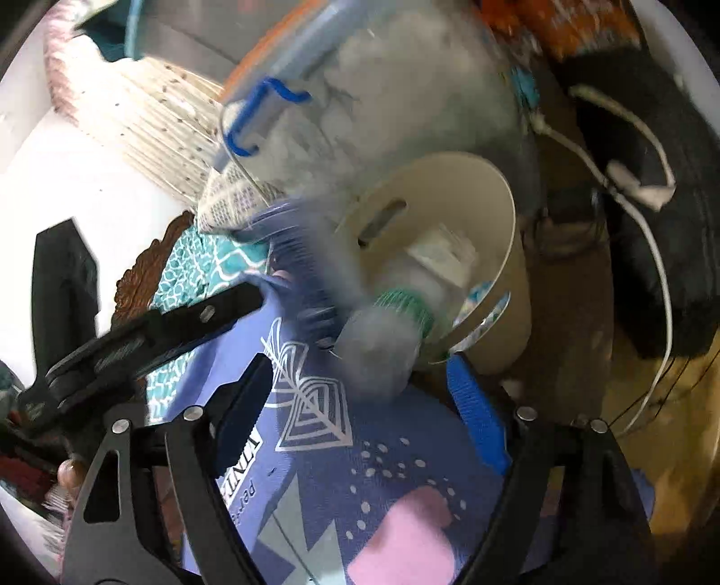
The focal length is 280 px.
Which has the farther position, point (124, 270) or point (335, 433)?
point (124, 270)

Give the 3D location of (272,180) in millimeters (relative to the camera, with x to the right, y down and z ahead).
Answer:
(-153, -192, 446)

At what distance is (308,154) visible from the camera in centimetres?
35.6

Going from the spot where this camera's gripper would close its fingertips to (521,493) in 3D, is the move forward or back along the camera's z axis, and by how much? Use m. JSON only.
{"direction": "back", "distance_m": 0.086}

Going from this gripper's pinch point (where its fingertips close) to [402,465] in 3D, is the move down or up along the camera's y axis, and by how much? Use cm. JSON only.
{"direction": "down", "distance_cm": 5.7}

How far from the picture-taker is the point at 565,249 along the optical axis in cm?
30.5

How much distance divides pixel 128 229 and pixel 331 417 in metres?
2.578

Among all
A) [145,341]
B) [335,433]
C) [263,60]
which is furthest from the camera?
[263,60]

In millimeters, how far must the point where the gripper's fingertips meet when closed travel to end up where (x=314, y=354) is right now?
106

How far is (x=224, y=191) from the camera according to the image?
538mm

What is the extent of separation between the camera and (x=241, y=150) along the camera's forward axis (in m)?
0.323

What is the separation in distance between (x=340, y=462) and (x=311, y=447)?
0.110ft

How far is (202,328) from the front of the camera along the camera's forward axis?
0.388 ft

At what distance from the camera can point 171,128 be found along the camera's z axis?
1185 mm

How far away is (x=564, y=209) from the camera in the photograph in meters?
0.299

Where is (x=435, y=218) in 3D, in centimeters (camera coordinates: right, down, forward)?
(9.0, -8.4, 31.0)

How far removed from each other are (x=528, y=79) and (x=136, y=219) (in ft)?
8.898

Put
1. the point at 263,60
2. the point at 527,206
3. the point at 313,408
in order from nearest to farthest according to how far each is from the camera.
the point at 313,408, the point at 263,60, the point at 527,206

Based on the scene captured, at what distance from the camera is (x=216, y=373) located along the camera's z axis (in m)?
0.435

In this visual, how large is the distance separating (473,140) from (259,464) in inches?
15.73

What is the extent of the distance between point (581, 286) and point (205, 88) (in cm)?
151.6

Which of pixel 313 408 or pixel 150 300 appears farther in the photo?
pixel 150 300

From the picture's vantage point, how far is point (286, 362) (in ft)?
0.776

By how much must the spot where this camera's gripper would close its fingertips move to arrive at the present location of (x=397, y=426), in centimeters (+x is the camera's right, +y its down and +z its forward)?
(2.2, 4.7, 2.5)

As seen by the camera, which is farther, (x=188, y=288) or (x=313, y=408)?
(x=188, y=288)

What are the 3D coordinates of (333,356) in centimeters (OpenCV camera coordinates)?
(-2.1, 5.4, 21.9)

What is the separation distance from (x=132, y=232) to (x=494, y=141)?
2599mm
